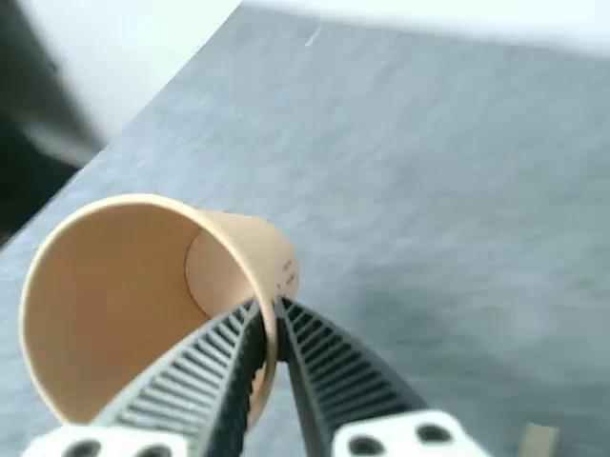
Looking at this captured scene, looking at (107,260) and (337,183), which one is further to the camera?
(337,183)

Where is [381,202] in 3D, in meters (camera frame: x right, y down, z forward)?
(0.059, -0.022, 0.328)

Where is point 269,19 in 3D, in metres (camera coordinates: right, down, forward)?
(-0.038, -0.229, 0.468)

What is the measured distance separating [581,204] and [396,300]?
0.14 metres

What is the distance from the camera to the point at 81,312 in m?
0.15

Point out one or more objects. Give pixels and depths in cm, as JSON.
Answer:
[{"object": "paper cup", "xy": [143, 294], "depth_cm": 17.6}]

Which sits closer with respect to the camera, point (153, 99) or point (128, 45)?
point (153, 99)

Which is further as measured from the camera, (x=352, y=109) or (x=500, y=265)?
(x=352, y=109)

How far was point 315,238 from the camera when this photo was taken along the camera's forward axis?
32.5cm

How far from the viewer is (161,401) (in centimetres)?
8.5

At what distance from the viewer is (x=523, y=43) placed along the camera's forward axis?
37.8cm

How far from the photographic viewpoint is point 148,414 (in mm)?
82

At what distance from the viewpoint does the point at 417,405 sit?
0.273ft

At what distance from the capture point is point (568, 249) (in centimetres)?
28.0

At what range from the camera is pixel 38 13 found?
78.6 centimetres

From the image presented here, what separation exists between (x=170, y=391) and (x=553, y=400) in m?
0.24

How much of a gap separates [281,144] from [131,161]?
0.482 ft

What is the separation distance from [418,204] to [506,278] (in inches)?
3.11
